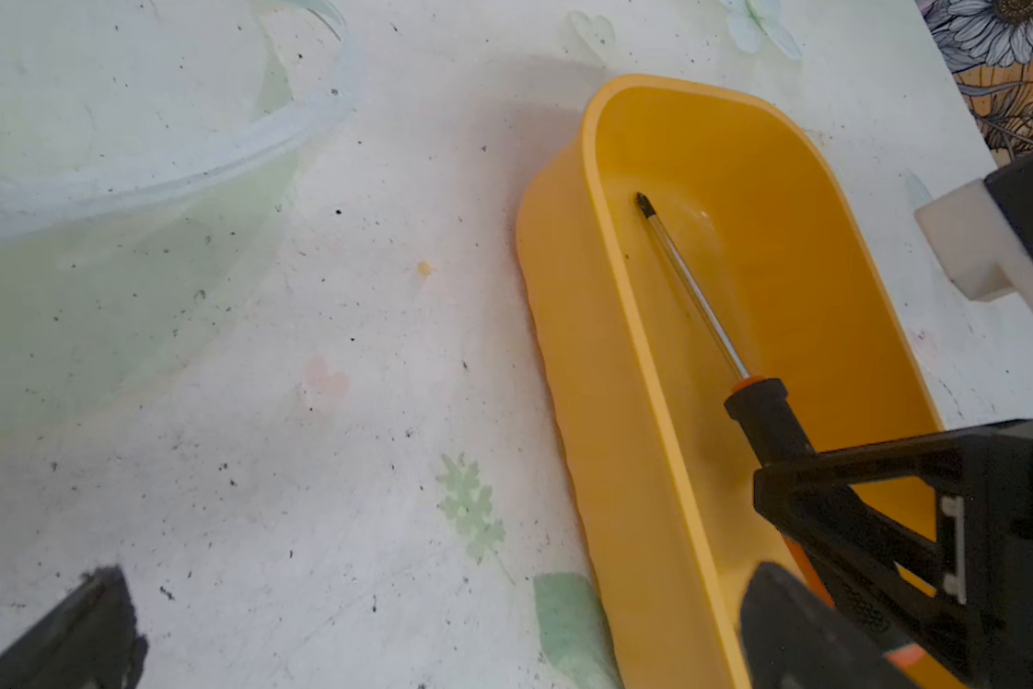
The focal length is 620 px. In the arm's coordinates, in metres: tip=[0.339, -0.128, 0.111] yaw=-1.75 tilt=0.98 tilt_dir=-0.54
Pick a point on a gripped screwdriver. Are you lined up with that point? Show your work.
Gripped screwdriver: pixel (696, 284)
Spot straight below the gripper: (282, 580)
Offset right in the picture ≈ 0.189 m
Offset up in the picture ≈ 0.119 m
Picture right, in the arm's axes = (cos(yaw), sin(yaw)) = (cos(-1.75), sin(-1.75)) = (-0.178, -0.984)
Picture up, in the arm's axes = (-sin(yaw), cos(yaw)) = (0.984, -0.178)
Move = offset right × picture right + offset up × picture up = 0.189 × (-0.178, -0.984) + 0.119 × (0.984, -0.178) = (0.083, -0.207) m
New position = tip + move = (0.339, -0.128) + (0.083, -0.207) = (0.422, -0.335) m
Length of the move = √(0.083² + (-0.207)²) = 0.223 m
Lined up (within 0.02 m)? 0.223 ≥ 0.02, so no
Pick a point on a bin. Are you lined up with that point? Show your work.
Bin: pixel (594, 332)
Spot straight below the gripper: (282, 580)
Offset right in the picture ≈ 0.090 m
Offset up in the picture ≈ 0.071 m
Picture right, in the arm's axes = (cos(yaw), sin(yaw)) = (cos(-1.75), sin(-1.75)) = (-0.178, -0.984)
Picture up, in the arm's axes = (-sin(yaw), cos(yaw)) = (0.984, -0.178)
Move = offset right × picture right + offset up × picture up = 0.090 × (-0.178, -0.984) + 0.071 × (0.984, -0.178) = (0.054, -0.101) m
New position = tip + move = (0.339, -0.128) + (0.054, -0.101) = (0.393, -0.229) m
Length of the move = √(0.054² + (-0.101)²) = 0.115 m
Lined up (within 0.02 m)? 0.115 ≥ 0.02, so no
